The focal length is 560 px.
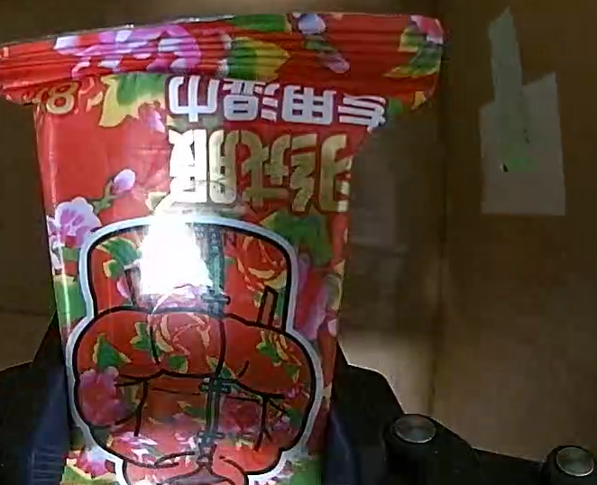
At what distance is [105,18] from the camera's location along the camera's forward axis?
16.5 centimetres

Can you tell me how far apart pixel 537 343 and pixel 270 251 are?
6.7 centimetres

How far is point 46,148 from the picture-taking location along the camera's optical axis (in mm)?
83

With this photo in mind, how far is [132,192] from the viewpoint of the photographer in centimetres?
8.5

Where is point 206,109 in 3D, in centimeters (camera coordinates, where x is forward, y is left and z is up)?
(8.2, 1.4, 2.0)

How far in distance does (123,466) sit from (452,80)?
136 mm

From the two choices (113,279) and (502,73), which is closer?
(113,279)

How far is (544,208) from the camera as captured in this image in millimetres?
112

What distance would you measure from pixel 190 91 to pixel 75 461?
0.071m

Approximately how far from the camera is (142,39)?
0.255 feet

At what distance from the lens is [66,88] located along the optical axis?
81mm

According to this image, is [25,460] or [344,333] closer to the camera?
[25,460]

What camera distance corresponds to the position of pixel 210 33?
7.8 cm

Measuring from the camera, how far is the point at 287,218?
0.284 ft

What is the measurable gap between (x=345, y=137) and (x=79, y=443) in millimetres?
71

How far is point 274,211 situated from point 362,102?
0.022m

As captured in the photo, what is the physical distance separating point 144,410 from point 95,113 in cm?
5.2

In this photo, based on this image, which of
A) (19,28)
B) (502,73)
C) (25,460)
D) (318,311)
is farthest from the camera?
(19,28)

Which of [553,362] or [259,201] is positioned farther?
[553,362]

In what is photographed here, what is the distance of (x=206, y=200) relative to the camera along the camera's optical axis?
0.279 ft

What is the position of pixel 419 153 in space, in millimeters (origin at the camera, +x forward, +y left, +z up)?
(172, -39, 27)

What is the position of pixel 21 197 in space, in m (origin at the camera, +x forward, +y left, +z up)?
(0.171, 0.093, 0.014)

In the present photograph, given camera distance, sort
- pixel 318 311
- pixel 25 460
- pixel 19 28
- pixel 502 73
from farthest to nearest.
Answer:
pixel 19 28 > pixel 502 73 > pixel 318 311 > pixel 25 460
